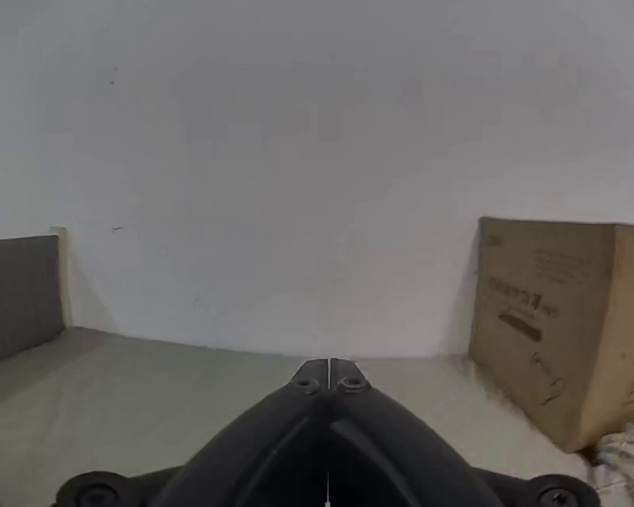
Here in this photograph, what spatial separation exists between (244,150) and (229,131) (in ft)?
0.277

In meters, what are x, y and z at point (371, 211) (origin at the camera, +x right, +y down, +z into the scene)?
(0.171, -0.131, 1.038)

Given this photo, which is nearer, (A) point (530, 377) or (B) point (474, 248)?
(A) point (530, 377)

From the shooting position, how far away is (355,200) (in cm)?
103.5

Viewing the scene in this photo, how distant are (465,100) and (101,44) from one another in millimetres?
1400

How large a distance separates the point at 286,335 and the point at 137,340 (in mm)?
534

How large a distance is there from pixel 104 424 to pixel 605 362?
1.037m

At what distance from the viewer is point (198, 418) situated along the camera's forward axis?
0.680 meters

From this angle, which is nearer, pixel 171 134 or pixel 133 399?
pixel 133 399

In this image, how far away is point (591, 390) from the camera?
488 mm

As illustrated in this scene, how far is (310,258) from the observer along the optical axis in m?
1.061

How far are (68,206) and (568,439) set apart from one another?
5.499 feet

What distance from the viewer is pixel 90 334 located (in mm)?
1043

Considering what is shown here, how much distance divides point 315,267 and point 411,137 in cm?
52.0

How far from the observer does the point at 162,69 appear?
0.992 m

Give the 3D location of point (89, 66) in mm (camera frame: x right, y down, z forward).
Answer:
(-915, -708, 992)

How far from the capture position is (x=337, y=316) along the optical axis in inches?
42.63

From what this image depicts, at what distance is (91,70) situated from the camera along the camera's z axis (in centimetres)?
99.5

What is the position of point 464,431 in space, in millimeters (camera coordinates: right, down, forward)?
(326, 412, 651)

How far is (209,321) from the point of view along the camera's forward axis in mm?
1096

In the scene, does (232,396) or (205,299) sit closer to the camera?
(232,396)
